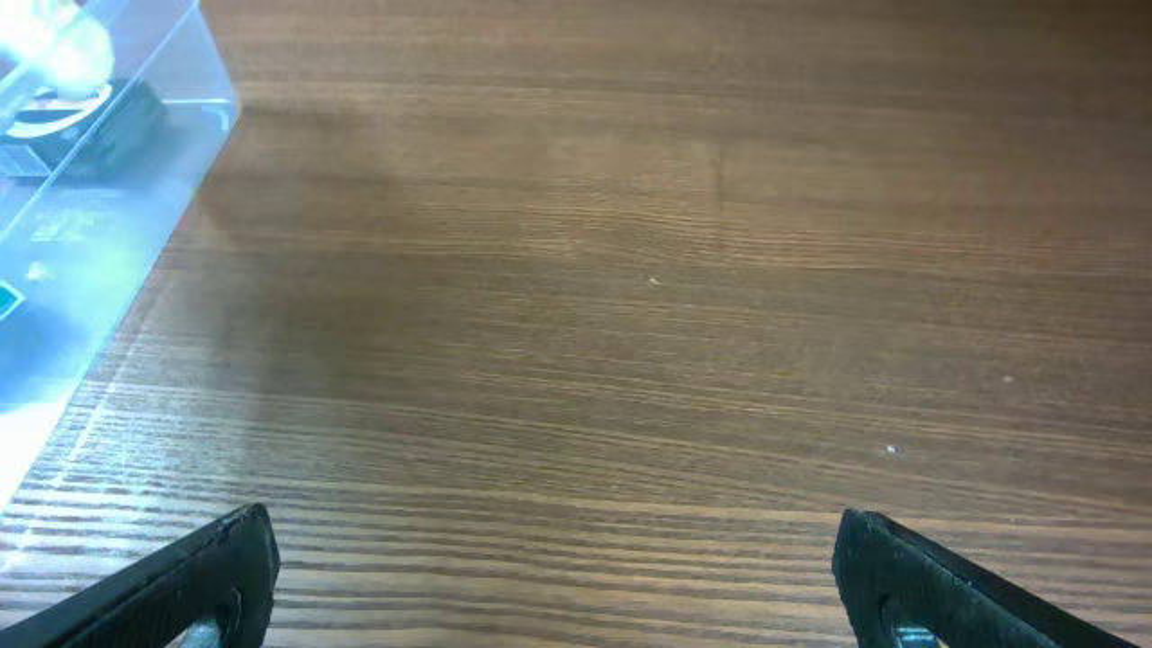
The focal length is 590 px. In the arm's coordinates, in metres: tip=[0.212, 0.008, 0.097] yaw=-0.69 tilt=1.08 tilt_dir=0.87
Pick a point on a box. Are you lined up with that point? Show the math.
Box: pixel (117, 98)
Spot straight below the gripper: (567, 646)
Gap right in the picture ≈ -0.198 m
Gap up in the picture ≈ 0.199 m
Picture right, in the arm's axes = (cos(yaw), sin(yaw)) = (cos(-0.69), sin(-0.69)) = (0.771, -0.637)
Picture up, in the arm's axes = (-sin(yaw), cos(yaw)) = (0.637, 0.771)
Move = gap right * picture right + gap up * picture up = -0.198 * (0.771, -0.637) + 0.199 * (0.637, 0.771) = (-0.026, 0.280) m
New position = tip + move = (0.212, 0.008) + (-0.026, 0.280) = (0.186, 0.288) m
Length of the move = sqrt((-0.026)^2 + 0.280^2) = 0.281 m
Lined up (within 0.02 m)? 0.281 >= 0.02, so no
